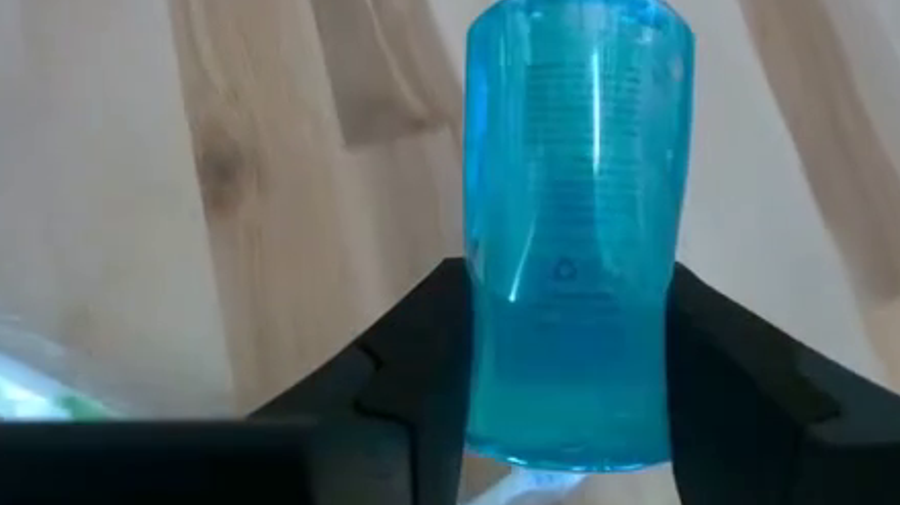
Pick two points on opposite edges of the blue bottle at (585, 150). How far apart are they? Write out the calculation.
Actual size ≈ 3.3 cm
Endpoints: (464, 147), (685, 154)
Size in the image = √((685 − 464)² + (154 − 147)²) = 221 px
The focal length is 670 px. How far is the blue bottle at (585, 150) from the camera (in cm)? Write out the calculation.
Depth = focal length × actual size / size in the image = 670 × 3.3 / 221 = 10.0 cm
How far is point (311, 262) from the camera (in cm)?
18.7
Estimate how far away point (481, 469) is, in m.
0.175
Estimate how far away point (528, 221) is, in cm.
9.4
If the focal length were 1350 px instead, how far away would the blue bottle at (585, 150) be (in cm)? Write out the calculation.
Depth = focal length × actual size / size in the image = 1350 × 3.3 / 221 = 20.2 cm
